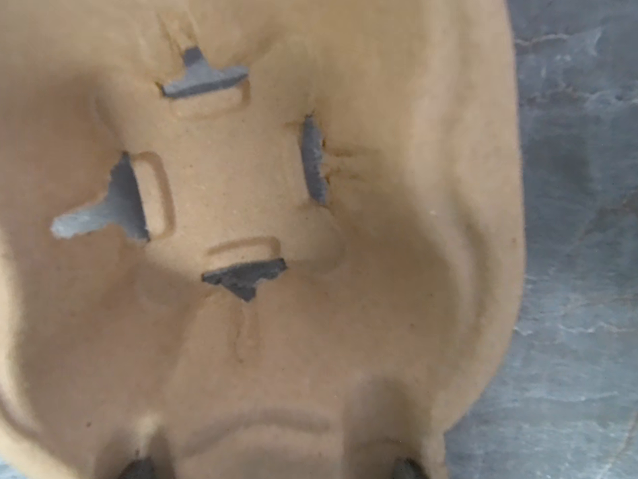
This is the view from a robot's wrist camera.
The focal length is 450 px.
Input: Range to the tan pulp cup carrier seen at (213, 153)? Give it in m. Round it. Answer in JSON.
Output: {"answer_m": 0.11}
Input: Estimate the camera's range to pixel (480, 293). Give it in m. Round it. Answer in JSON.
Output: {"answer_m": 0.08}
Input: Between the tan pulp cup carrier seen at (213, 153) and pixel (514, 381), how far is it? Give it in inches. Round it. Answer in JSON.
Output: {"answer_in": 4}
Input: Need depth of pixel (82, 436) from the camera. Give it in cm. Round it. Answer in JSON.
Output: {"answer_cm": 8}
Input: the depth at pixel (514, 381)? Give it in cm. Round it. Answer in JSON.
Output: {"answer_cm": 14}
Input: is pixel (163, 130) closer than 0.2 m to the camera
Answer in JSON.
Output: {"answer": true}
